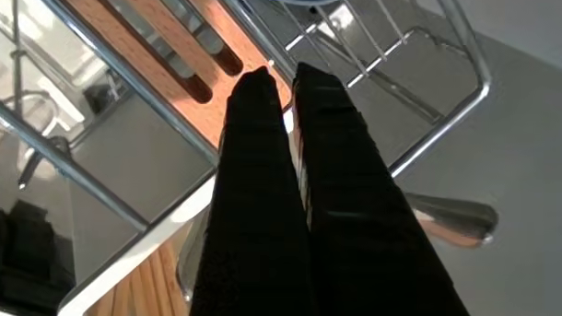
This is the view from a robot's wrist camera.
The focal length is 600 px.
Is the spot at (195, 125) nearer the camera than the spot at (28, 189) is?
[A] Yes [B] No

[A]

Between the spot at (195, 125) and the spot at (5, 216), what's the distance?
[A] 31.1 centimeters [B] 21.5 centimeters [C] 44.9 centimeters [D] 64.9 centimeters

[D]

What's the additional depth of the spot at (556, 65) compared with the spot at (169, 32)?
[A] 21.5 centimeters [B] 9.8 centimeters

[B]

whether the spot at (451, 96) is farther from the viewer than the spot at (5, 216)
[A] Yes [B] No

[B]

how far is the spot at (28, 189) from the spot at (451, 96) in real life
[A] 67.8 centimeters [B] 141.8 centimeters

[A]

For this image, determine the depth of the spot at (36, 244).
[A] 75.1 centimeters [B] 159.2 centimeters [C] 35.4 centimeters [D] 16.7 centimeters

[A]

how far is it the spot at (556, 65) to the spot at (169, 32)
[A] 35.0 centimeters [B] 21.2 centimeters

[B]

